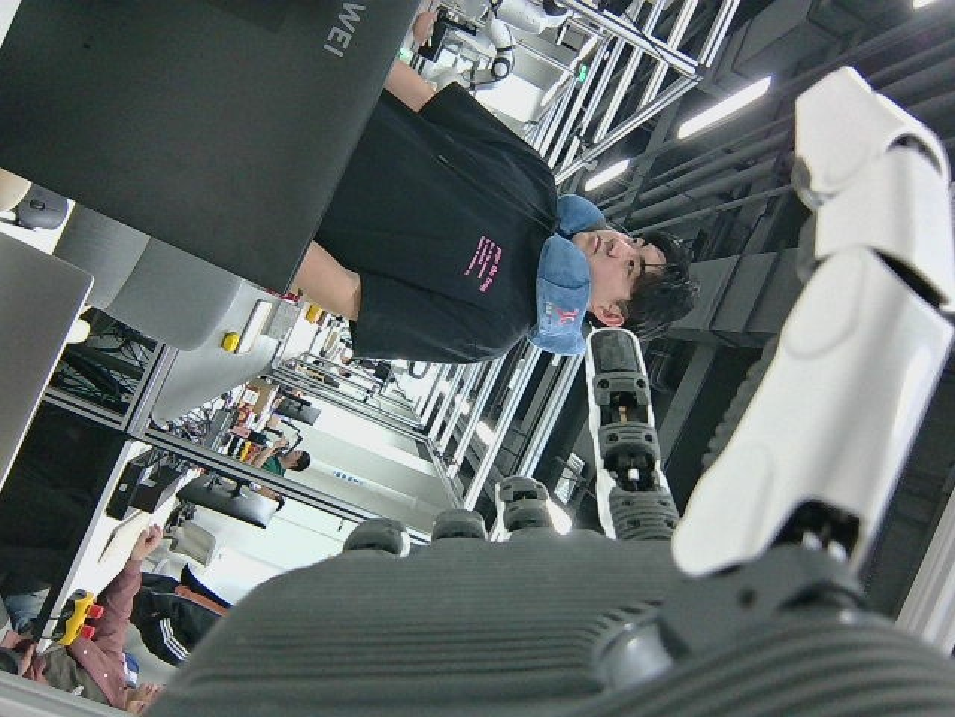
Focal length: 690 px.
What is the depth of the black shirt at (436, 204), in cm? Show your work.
True size ≈ 50.2 cm
Edge pixels: (426, 361), (445, 88)
Apparent size = sqrt((445 - 426)^2 + (361 - 88)^2) = 274 px
Depth = focal length * true size / apparent size = 690 * 50.2 / 274 = 126.4 cm
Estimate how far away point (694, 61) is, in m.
2.263
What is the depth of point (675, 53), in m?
2.246
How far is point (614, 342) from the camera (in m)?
0.221
